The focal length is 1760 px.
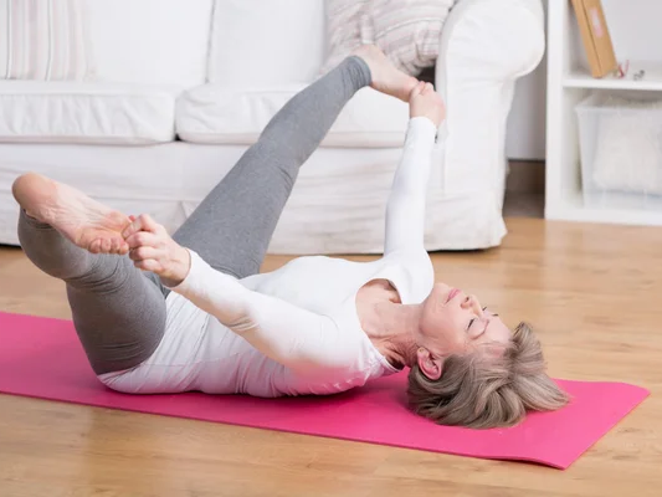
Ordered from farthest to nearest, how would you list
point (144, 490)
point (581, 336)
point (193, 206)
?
point (193, 206) > point (581, 336) > point (144, 490)

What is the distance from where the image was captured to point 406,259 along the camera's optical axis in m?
3.53

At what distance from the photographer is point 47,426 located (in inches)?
125

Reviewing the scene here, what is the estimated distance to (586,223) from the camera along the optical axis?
535cm

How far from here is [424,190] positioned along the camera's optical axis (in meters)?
3.81

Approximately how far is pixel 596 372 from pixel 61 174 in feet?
6.69

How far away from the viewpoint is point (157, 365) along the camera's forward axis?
10.7 feet

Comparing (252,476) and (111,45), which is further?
(111,45)

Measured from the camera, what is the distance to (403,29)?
4.97 metres

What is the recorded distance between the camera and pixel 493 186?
4912 mm

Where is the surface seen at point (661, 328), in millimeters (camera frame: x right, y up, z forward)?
(734, -178, 3898)

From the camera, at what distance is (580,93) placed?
5.64m

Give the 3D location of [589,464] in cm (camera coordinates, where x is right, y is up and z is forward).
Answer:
(43, -35, 289)

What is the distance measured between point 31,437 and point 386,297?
71 centimetres

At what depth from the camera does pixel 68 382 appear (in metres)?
3.47

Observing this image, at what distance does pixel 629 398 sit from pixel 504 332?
0.35m

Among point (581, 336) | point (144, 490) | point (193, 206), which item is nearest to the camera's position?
point (144, 490)

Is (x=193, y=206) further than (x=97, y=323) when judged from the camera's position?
Yes

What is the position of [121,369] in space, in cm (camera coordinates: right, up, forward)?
(-39, -23, 327)

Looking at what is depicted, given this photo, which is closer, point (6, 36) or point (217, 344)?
point (217, 344)

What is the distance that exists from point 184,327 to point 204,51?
8.36ft

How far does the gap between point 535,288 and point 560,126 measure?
1.13 m

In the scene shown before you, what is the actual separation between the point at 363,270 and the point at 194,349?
1.23 ft
